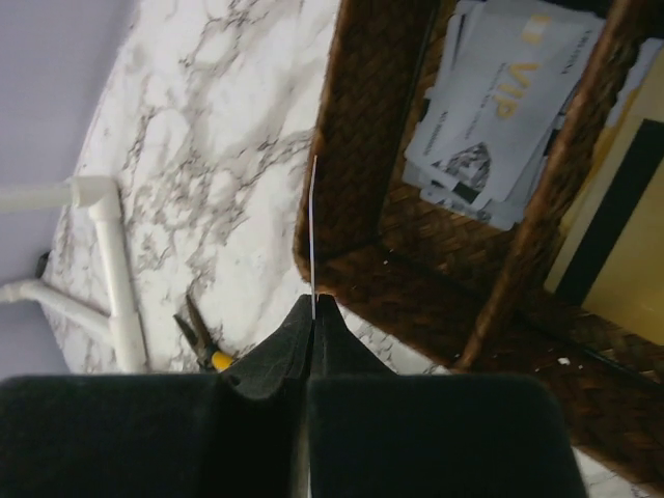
Query: Need to know how much deeper point (65,147) is than point (162,198). Answer in mm.
Result: 86 mm.
Query: how far point (65,147) from point (162,198)
Answer in mm.
Result: 197 mm.
Query: camera to point (477,355) distance pls
Answer in mm.
Result: 160 mm.
Query: does the camera sit more than 400 mm from point (479,94)
Yes or no?
Result: No.
Query: is point (134,272) further away than 1000 mm from cam
Yes or no?
Result: No.
Query: Of point (367,64) and point (286,277), which lies nearer to the camera?
Result: Point (367,64).
